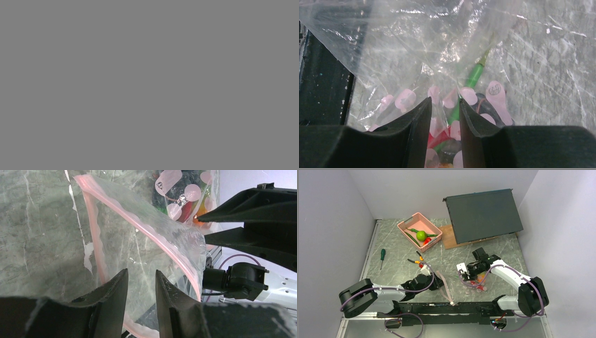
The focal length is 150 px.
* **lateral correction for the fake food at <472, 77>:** right by 3.8 cm
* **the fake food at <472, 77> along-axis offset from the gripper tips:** 6.5 cm
